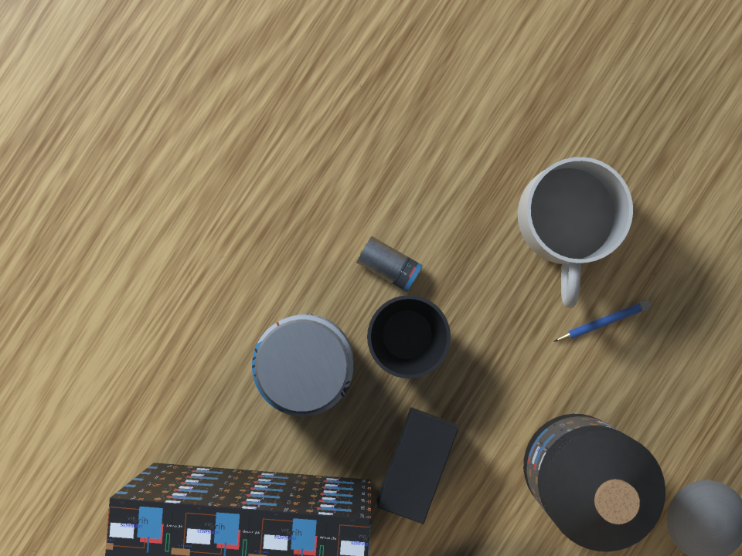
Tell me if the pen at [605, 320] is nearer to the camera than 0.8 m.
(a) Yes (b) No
(b)
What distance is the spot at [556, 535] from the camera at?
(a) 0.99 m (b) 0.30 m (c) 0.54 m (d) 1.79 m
(d)
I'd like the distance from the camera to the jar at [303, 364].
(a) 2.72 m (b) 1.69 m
(b)
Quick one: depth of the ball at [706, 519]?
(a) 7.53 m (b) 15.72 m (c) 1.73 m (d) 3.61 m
(c)
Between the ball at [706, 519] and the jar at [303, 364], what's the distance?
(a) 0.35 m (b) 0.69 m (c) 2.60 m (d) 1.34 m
(a)
